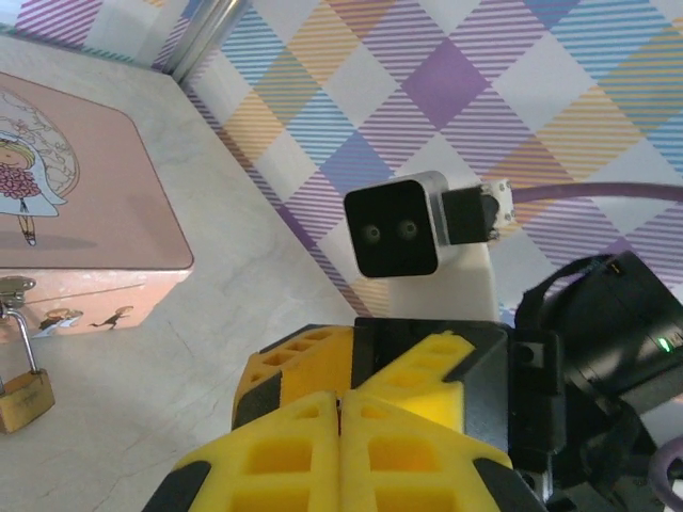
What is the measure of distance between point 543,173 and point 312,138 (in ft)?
1.14

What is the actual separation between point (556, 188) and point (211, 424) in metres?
0.51

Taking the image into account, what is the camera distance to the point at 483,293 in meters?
0.18

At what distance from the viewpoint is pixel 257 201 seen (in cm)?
63.1

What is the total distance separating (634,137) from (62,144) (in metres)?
0.61

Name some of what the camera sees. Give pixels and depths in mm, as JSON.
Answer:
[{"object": "tin", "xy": [97, 204], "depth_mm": 289}, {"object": "padlock", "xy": [24, 398], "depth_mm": 245}]

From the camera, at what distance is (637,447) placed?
0.761 ft

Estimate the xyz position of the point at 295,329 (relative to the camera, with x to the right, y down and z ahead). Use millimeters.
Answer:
(-48, 86, 503)

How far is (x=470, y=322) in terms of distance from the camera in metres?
0.15

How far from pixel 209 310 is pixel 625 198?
1.722 feet

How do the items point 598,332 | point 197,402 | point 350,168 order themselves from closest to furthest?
point 598,332 < point 197,402 < point 350,168

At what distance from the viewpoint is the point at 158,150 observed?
20.88 inches

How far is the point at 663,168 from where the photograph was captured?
50.8 cm

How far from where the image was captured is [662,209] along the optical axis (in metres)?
0.52

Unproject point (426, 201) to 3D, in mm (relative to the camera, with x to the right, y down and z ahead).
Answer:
(36, -22, 166)

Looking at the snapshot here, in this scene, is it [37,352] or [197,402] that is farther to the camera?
[197,402]

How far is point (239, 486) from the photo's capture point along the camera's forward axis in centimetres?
5.8

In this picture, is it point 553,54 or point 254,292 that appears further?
point 553,54
